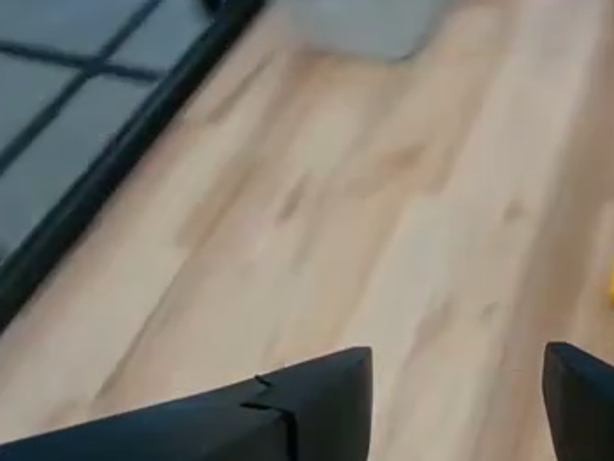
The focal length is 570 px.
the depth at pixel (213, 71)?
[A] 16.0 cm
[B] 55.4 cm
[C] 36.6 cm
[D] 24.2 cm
B
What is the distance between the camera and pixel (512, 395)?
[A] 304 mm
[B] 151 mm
A
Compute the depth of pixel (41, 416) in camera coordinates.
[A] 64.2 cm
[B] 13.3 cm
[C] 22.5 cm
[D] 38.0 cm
D
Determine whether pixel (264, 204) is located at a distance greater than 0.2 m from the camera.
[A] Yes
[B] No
A
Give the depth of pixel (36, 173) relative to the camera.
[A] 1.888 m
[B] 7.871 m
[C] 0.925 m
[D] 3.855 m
A
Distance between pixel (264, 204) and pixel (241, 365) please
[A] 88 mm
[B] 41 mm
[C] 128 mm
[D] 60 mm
C
